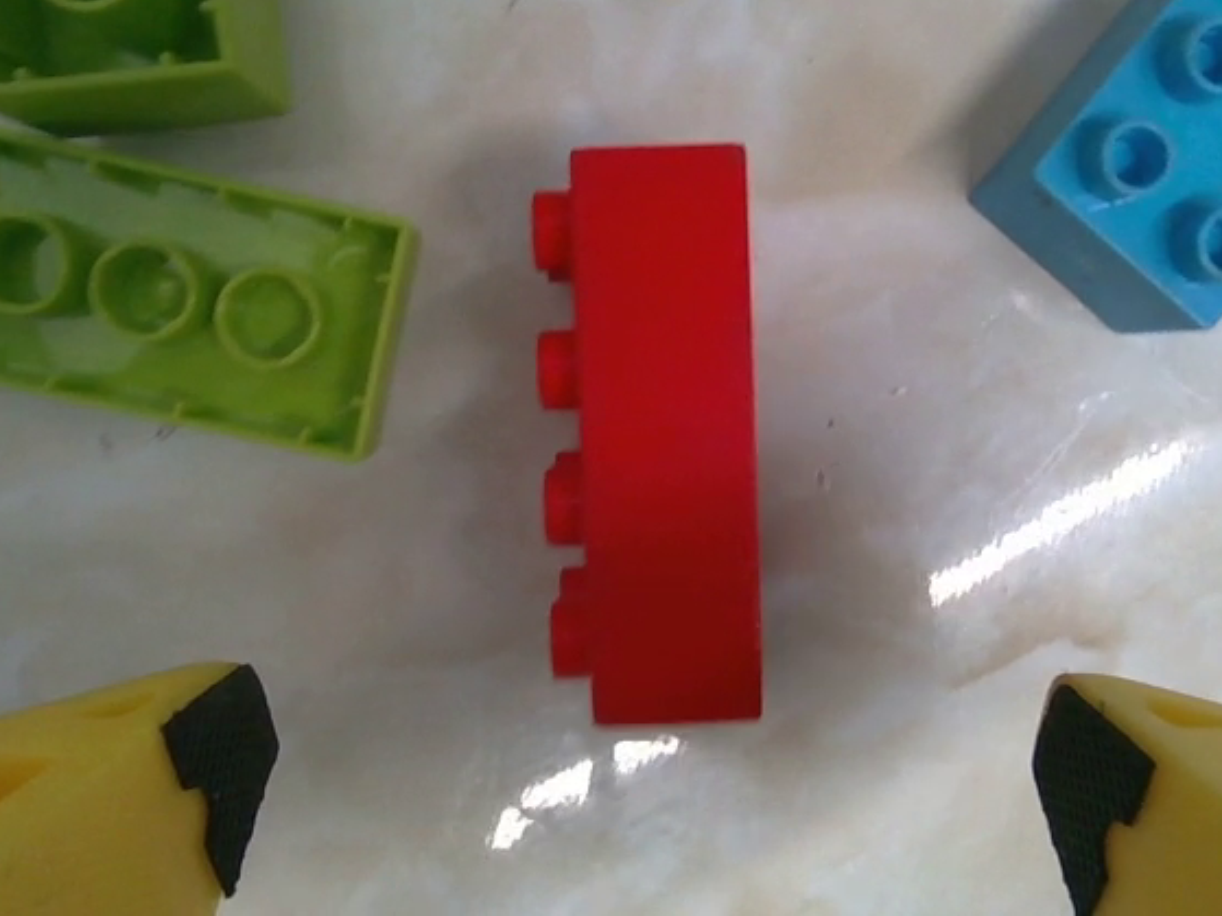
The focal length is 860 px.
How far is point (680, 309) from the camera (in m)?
0.093
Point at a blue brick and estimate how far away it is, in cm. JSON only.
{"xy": [1194, 108], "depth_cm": 10.8}
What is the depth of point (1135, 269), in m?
0.109
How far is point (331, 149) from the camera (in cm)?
12.0
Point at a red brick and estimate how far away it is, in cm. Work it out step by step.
Position in the image: (659, 436)
Edge pixels: (637, 147), (659, 724)
Size in pixels = sqrt((659 - 637)^2 + (724 - 147)^2) = 577 px
True size: about 6.3 cm
Depth = focal length * true size / size in pixels = 860 * 6.3 / 577 = 9.4 cm
